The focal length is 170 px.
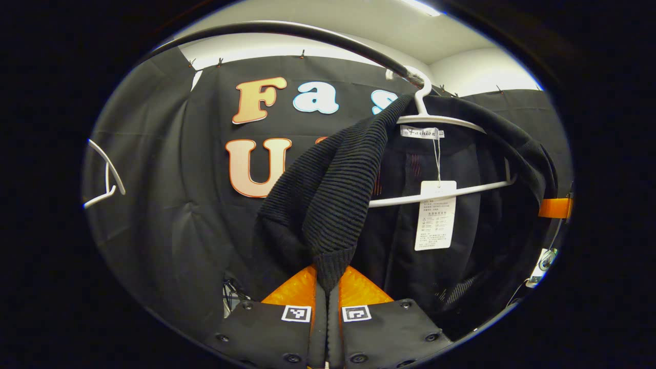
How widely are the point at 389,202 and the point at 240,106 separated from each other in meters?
0.849

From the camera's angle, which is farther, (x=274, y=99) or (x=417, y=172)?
(x=274, y=99)

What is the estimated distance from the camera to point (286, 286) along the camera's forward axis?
0.295 ft

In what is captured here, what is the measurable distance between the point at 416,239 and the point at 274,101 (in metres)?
0.838

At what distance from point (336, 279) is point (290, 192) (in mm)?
85

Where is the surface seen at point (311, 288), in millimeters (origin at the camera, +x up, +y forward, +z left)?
(-78, 89, 10)

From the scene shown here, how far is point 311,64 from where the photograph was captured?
29.35 inches

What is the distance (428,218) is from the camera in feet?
0.446

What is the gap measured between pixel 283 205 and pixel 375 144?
0.093 m

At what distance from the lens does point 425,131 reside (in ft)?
0.463

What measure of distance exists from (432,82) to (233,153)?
4.322 ft

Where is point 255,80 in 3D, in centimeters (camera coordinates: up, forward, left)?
(67.5, 67.3, 40.0)

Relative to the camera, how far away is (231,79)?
2.057ft

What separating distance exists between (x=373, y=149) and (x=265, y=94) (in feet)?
2.707

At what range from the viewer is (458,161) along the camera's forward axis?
0.134m

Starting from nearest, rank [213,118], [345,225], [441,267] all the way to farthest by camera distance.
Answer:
[345,225] < [441,267] < [213,118]

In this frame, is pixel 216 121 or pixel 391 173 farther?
pixel 216 121

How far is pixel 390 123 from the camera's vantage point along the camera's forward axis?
12.8cm

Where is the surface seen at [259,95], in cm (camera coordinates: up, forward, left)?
(52.2, 66.3, 34.4)

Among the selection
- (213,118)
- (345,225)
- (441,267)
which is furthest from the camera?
(213,118)

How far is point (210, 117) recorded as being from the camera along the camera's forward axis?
630 mm

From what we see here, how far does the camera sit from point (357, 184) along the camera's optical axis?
0.105 metres

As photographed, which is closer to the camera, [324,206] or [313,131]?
[324,206]
